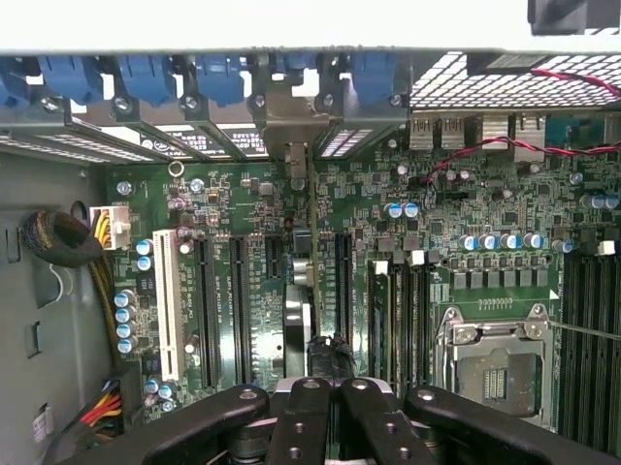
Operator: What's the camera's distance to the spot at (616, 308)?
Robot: ~9.4 inches
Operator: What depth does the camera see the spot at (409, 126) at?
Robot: ~8.2 inches
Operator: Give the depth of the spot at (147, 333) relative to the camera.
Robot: ~8.9 inches
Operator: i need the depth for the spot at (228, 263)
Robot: ~8.9 inches
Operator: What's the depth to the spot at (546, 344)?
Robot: ~9.4 inches
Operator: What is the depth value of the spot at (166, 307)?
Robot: ~8.5 inches
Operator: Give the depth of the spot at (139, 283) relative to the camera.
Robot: ~8.7 inches
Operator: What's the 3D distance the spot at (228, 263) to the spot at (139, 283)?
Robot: ~2.1 inches
